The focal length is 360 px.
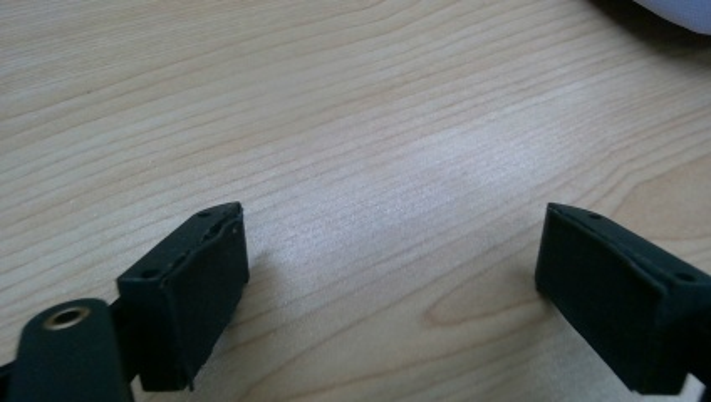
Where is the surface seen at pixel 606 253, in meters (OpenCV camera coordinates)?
(0.047, 0.010, 0.067)

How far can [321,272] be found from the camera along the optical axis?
0.336 ft

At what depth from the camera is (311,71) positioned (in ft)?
0.458

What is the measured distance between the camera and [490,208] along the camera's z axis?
0.112m

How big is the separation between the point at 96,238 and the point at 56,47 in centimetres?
9.4

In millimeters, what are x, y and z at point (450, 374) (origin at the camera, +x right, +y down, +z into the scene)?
(24, 43, 90)

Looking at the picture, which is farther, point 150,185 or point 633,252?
point 150,185

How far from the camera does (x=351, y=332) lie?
0.095 meters

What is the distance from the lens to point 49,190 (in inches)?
4.54

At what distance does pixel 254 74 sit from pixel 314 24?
3.7 cm

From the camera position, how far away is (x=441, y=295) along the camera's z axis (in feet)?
0.325

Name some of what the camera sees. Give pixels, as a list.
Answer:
- pouch (679, 9)

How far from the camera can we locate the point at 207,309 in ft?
0.232

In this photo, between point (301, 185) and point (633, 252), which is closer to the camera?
point (633, 252)

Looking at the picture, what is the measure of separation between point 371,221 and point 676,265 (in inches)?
2.74

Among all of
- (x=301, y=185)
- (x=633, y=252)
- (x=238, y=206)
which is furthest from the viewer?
(x=301, y=185)

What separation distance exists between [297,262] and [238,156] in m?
0.043

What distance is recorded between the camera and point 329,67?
140 mm
